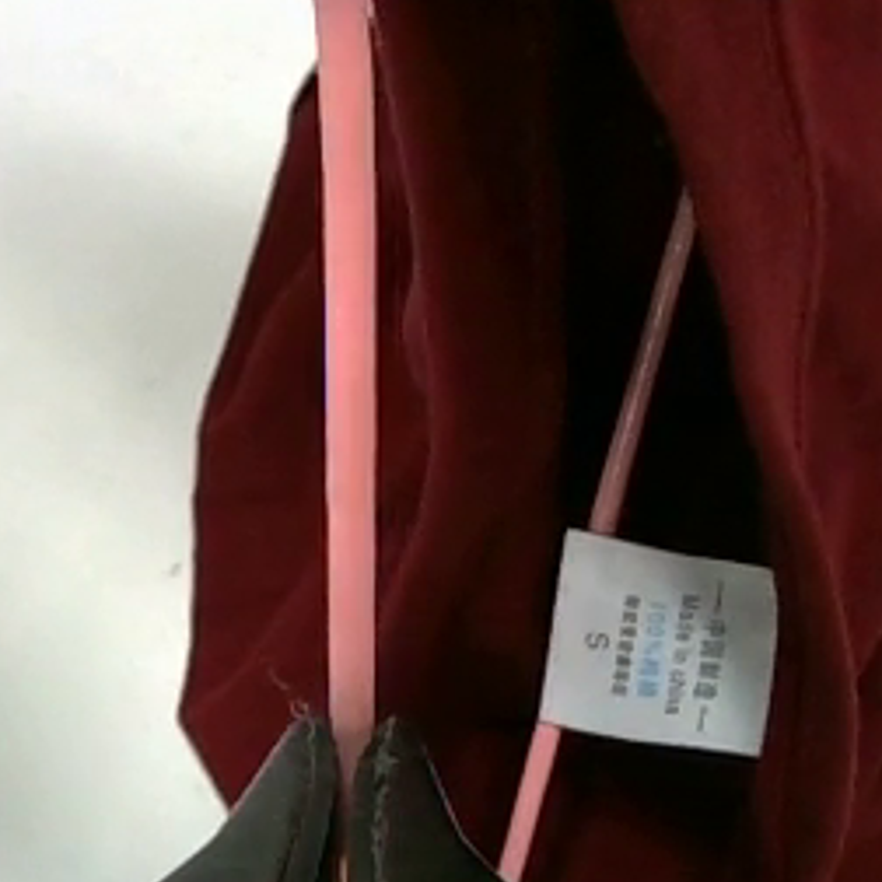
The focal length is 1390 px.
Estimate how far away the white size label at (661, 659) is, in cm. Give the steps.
Real span: about 2.8 cm
Edge pixels: (650, 740), (677, 553)
Apparent span = sqrt((677 - 650)^2 + (740 - 553)^2) = 189 px
Depth = focal length * real span / apparent span = 1390 * 2.8 / 189 = 20.6 cm
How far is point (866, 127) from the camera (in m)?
0.188
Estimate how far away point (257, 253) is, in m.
0.403
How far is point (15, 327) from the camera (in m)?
0.461
